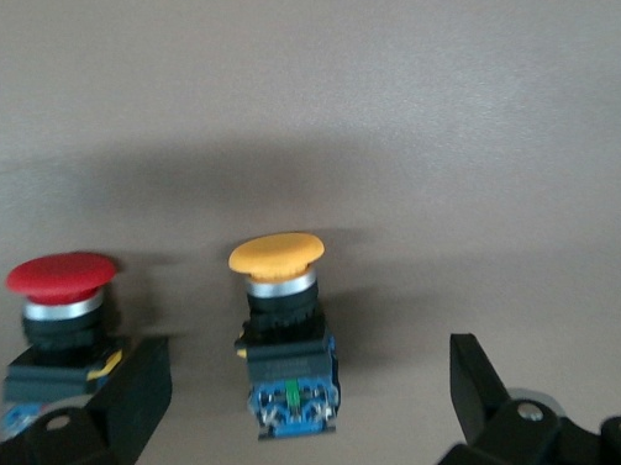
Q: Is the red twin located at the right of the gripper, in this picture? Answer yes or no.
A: No.
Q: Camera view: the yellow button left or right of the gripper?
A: Left.
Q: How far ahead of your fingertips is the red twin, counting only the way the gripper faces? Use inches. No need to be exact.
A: 1 inch.
